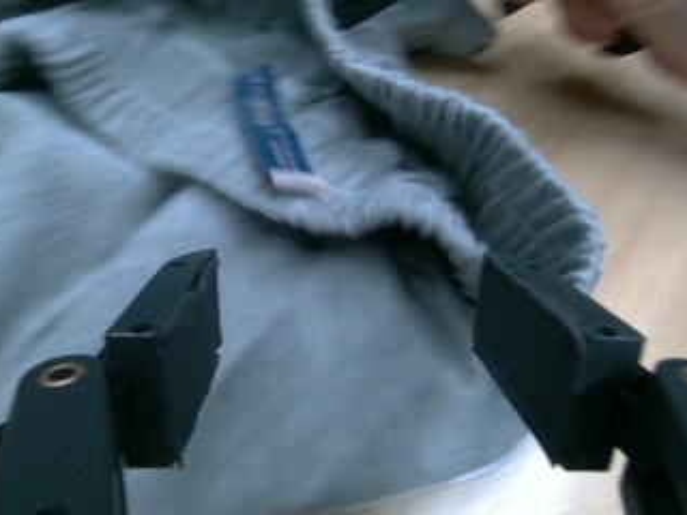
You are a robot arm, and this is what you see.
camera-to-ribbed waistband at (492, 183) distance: 17 cm
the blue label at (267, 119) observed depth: 18 cm
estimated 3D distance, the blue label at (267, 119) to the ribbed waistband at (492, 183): 9 cm
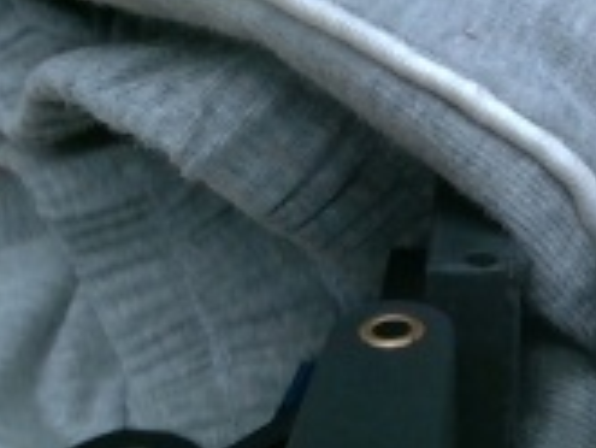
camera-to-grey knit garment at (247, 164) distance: 12 cm
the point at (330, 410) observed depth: 6 cm
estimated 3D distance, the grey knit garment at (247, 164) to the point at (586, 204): 5 cm
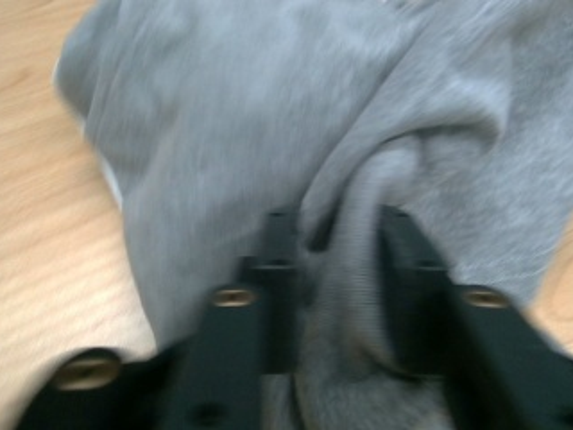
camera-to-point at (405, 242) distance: 9 cm
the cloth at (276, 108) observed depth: 11 cm
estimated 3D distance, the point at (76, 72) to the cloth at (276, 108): 9 cm
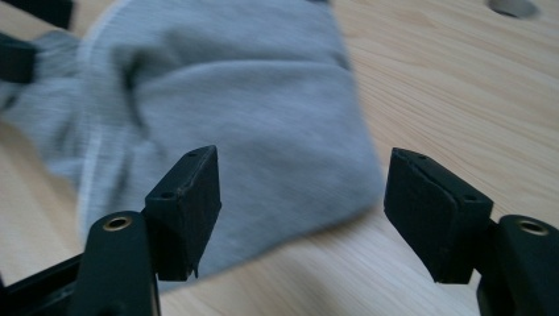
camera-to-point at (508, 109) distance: 21 cm
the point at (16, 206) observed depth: 17 cm
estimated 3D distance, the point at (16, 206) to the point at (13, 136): 6 cm
